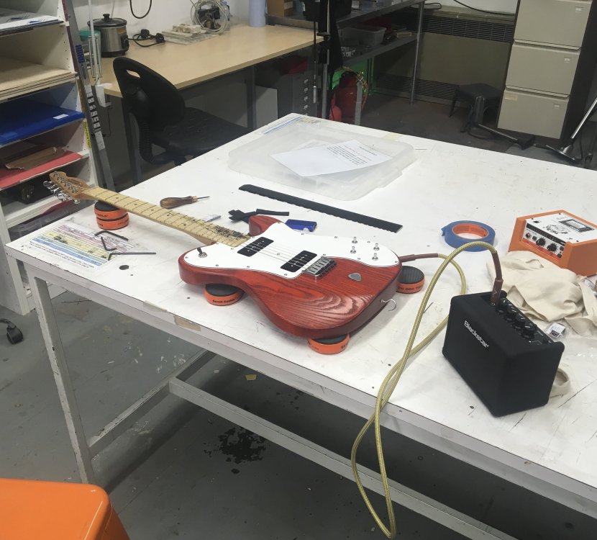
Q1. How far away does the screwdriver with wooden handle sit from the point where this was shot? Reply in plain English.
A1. 2.25 meters or so.

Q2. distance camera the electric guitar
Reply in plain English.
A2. About 1.90 meters from the camera.

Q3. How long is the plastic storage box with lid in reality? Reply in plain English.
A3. Looks like 0.53 meters.

